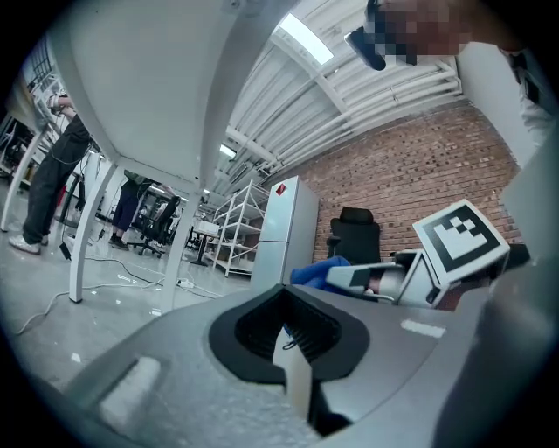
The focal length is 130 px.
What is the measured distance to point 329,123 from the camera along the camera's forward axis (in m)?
1.70

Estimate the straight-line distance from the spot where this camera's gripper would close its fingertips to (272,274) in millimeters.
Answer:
1288

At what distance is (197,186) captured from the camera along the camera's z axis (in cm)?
48.3

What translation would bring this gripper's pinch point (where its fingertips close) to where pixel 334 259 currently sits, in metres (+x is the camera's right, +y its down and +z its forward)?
(0.072, 0.006, 0.077)

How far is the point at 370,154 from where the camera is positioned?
149.9 cm

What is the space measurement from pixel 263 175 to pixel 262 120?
54.22 inches

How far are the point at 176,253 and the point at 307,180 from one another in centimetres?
225.0

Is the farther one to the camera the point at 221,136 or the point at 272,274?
the point at 272,274

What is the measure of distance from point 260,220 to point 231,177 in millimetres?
1875

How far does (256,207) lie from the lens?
262.7cm

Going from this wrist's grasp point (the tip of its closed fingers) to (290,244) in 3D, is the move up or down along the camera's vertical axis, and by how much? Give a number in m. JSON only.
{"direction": "down", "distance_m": 0.205}

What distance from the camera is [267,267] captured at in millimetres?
1383

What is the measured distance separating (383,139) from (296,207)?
61.86 inches

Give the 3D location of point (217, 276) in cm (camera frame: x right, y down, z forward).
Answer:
(-104.0, 92.8, 196.7)

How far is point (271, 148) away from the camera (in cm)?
289.0

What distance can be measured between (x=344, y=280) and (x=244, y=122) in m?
3.07

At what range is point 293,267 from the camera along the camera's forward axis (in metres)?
1.35

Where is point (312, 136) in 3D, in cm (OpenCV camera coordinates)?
(52.3, -139.3, 198.7)

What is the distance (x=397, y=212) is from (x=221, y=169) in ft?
14.72

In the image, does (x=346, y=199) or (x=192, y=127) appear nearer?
(x=192, y=127)

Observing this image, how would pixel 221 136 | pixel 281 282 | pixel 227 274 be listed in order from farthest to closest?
pixel 227 274 > pixel 281 282 > pixel 221 136

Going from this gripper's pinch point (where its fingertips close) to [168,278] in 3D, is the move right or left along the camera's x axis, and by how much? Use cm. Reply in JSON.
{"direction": "left", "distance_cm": 46.0}

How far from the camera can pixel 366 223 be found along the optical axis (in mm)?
1210

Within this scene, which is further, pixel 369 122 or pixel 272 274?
pixel 369 122

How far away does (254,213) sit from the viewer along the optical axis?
297.1 centimetres

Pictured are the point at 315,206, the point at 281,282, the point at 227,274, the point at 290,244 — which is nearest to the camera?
the point at 281,282

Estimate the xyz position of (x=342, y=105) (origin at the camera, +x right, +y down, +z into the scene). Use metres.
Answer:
(0.915, -1.698, 1.496)
